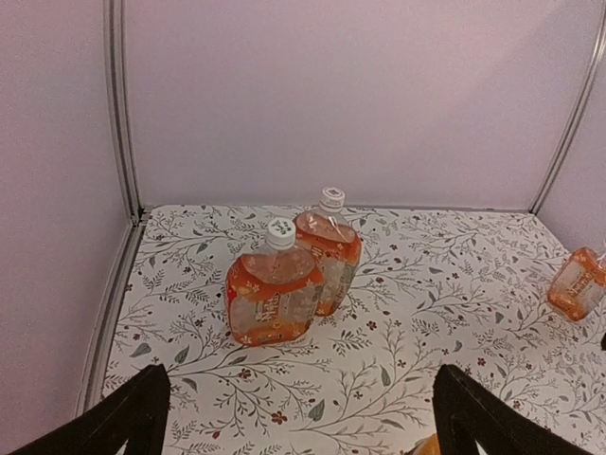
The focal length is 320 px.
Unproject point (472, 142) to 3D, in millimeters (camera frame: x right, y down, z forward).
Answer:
(429, -202, 713)

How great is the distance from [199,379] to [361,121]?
557 millimetres

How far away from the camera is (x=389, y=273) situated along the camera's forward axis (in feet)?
1.909

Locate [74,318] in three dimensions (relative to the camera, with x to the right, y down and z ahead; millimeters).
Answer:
(-334, 141, 383)

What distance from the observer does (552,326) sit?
496 mm

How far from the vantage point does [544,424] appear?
1.095 feet

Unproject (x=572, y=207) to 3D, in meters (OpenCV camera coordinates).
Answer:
(0.846, -0.051, 0.758)

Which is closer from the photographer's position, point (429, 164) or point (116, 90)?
point (116, 90)

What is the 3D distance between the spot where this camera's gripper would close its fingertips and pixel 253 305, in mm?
277

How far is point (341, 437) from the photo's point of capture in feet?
1.098

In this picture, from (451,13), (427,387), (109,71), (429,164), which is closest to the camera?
(427,387)

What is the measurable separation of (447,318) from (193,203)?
0.567m

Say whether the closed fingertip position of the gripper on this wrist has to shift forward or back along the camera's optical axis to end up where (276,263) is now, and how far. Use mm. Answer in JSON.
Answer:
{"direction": "forward", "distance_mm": 254}

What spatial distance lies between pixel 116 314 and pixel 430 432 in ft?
1.589

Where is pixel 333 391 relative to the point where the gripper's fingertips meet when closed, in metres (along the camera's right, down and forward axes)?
(0.044, 0.170, 0.292)

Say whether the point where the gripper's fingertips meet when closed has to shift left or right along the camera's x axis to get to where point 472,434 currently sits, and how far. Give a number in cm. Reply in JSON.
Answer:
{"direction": "right", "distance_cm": 4.8}

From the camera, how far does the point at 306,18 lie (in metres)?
0.500

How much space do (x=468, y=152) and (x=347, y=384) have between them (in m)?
0.629

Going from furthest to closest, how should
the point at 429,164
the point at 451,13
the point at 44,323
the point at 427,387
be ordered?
the point at 429,164, the point at 451,13, the point at 427,387, the point at 44,323

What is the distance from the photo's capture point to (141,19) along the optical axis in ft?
1.460

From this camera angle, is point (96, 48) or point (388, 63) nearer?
point (96, 48)

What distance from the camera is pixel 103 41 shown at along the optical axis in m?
0.432

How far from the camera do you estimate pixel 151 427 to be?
7.9cm

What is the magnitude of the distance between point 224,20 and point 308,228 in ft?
1.293

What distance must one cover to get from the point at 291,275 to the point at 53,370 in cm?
33.6

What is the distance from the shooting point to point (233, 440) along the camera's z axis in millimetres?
317

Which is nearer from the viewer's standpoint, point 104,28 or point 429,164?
point 104,28
